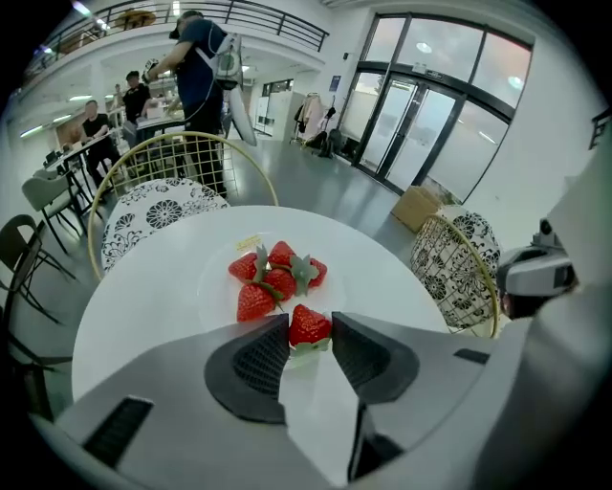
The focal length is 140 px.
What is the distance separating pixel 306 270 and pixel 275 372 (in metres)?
0.089

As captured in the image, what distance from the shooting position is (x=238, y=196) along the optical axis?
1.448 metres

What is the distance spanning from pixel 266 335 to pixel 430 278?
57.0 cm

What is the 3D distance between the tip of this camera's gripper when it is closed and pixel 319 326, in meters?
0.019

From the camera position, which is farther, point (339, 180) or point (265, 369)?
point (339, 180)

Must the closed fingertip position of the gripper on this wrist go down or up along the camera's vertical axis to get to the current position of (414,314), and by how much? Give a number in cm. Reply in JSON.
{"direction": "down", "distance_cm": 4.8}

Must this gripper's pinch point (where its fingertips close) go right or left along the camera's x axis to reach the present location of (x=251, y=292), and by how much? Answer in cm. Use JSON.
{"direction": "left", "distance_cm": 5.5}

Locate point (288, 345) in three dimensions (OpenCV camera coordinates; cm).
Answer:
(-1.4, 7.4, 9.3)

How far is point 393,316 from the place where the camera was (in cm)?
16.1

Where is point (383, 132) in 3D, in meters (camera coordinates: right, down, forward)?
(1.679, -2.464, 2.481)

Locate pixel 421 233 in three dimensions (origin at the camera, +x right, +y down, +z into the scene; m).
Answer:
(0.468, -0.043, 0.504)

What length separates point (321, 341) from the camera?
0.089 metres

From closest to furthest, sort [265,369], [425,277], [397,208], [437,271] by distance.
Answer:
[265,369] < [437,271] < [425,277] < [397,208]

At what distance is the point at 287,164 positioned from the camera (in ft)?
8.042

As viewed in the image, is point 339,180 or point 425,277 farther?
point 339,180

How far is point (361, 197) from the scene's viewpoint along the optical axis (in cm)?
219.3

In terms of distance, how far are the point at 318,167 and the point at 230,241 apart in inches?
117.07

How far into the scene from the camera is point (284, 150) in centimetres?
300.1

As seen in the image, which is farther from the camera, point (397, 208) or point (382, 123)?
point (382, 123)

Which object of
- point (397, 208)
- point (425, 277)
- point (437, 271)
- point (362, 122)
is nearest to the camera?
point (437, 271)

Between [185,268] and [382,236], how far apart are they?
182.2 cm

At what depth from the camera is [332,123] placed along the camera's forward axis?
298.2 centimetres

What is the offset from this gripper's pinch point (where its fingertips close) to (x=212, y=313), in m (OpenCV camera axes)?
(-0.095, 0.010, 0.001)

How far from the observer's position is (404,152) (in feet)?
7.732

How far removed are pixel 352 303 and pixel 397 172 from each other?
3528mm

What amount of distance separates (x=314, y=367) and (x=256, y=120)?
5.969 m

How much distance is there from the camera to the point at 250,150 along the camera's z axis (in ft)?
8.511
